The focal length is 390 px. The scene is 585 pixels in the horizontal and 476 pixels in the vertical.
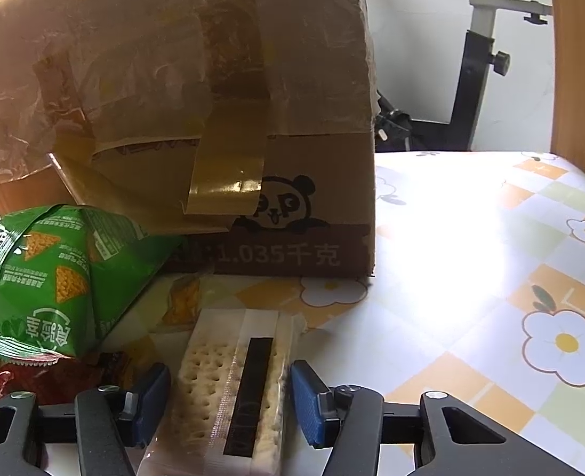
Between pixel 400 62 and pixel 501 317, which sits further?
pixel 400 62

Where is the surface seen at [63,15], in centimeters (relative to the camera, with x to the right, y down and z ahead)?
(-11.9, -12.8, 17.0)

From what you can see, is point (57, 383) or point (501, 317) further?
point (501, 317)

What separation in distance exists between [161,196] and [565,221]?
304 mm

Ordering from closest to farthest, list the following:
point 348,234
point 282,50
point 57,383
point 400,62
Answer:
point 57,383 < point 282,50 < point 348,234 < point 400,62

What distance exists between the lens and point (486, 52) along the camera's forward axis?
0.726m

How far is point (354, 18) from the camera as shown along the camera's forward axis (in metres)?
0.163

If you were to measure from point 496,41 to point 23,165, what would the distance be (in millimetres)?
1103

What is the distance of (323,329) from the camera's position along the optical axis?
0.201 metres

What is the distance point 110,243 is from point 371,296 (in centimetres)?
14.2

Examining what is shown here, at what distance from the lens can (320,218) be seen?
0.708 ft

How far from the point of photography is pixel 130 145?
0.207 meters

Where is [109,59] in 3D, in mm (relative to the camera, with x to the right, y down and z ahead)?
(-93, -98, 183)

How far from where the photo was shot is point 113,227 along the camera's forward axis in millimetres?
183

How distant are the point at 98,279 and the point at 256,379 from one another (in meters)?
0.092

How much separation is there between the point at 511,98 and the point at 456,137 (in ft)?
0.899

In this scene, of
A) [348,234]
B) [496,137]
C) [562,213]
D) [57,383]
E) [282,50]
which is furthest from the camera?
[496,137]

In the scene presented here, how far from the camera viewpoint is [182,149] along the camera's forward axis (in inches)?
8.05

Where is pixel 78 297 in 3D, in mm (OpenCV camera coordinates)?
(-90, 24, 151)

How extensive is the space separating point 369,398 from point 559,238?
250 mm

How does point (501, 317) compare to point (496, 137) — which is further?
point (496, 137)

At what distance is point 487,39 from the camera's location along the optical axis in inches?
27.97

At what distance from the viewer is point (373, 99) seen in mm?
191
